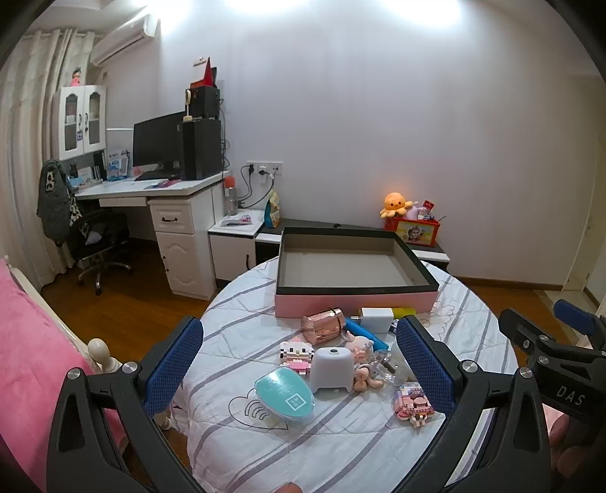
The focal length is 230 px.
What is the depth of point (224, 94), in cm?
128.9
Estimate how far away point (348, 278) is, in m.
0.458
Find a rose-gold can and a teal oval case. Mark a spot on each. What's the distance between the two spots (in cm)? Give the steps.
Rose-gold can: at (324, 328), depth ~ 30.4 cm
Teal oval case: at (284, 394), depth ~ 20.7 cm
Offset across the image ~ 6.5 cm
Depth offset = 30.4 - 20.7 = 9.7 cm
Straight-line distance = sqrt(offset across the image**2 + depth offset**2) = sqrt(6.5**2 + 9.7**2) = 11.7 cm
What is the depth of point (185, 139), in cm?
113.2
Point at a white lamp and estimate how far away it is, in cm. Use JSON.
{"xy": [331, 368], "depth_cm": 23.6}
